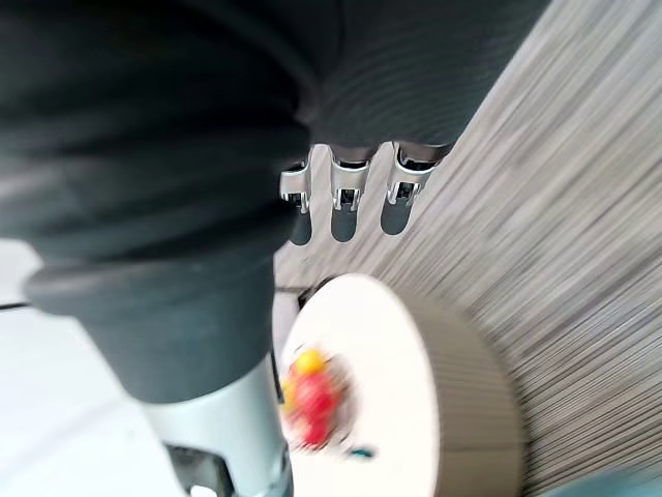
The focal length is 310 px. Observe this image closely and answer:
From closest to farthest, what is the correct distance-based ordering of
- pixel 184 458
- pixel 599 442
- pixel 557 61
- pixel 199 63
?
pixel 199 63 → pixel 184 458 → pixel 599 442 → pixel 557 61

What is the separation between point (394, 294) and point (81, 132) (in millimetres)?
592

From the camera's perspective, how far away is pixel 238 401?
0.199ft

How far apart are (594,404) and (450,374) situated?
220 millimetres

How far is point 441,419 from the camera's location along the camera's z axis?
1.562 feet

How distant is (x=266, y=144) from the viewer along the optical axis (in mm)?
47

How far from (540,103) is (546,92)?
0.89 inches

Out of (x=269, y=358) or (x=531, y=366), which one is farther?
(x=531, y=366)

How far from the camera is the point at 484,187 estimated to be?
76.3 centimetres

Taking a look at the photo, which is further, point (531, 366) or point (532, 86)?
point (532, 86)

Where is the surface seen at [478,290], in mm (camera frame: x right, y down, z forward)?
(356, 67, 717)

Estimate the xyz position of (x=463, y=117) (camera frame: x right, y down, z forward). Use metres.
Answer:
(0.032, -0.032, 0.070)

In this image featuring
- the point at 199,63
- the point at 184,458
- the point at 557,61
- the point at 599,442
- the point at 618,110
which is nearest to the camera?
the point at 199,63

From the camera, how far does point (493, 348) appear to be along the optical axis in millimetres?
657

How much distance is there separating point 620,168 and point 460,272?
0.35 metres

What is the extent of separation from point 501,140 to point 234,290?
2.889ft

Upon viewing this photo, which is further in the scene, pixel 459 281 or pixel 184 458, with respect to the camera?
pixel 459 281

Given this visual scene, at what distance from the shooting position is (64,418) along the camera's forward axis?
2.626 ft

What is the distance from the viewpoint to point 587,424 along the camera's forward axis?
492mm

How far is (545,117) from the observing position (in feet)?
2.18

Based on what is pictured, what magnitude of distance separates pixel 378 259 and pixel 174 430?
1.05m

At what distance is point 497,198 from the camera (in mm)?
726

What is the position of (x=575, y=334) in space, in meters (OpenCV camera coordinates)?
(0.433, 0.126, 0.534)
